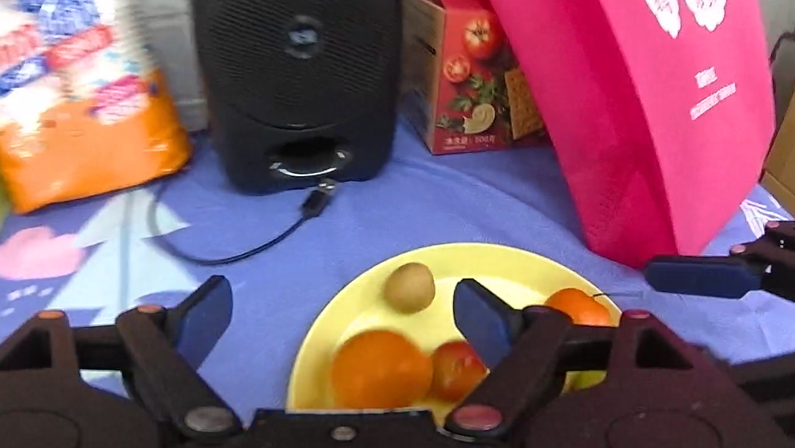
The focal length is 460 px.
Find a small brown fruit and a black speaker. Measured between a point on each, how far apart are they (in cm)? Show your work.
Small brown fruit: pixel (409, 288), depth ~ 22.5 cm
Black speaker: pixel (294, 9), depth ~ 24.2 cm
Offset across the image ~ 16.0 cm
Depth offset = 24.2 - 22.5 = 1.7 cm
Total distance = sqrt(offset across the image**2 + depth offset**2) = sqrt(16.0**2 + 1.7**2) = 16.1 cm
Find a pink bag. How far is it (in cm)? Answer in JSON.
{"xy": [607, 15], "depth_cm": 20.5}
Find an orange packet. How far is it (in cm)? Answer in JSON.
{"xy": [67, 15], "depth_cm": 24.7}
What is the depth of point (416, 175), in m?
0.324
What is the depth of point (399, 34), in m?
0.272
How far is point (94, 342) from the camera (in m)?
0.086
